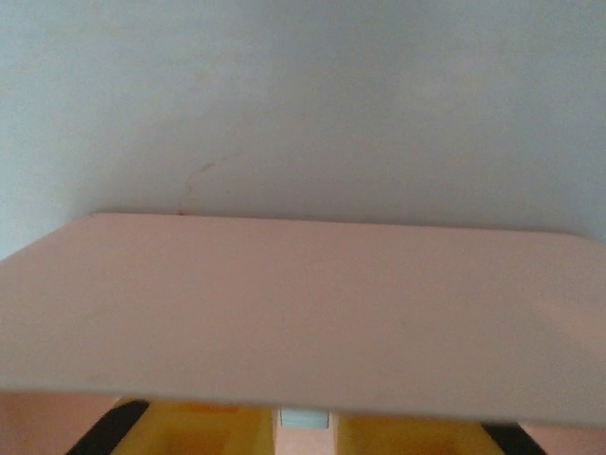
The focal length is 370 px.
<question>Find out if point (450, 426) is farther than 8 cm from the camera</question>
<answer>no</answer>
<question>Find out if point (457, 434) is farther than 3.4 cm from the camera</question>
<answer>yes</answer>
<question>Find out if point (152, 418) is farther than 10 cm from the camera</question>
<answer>no</answer>
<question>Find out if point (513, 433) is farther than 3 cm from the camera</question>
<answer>yes</answer>
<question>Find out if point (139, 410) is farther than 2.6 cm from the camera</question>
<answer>yes</answer>
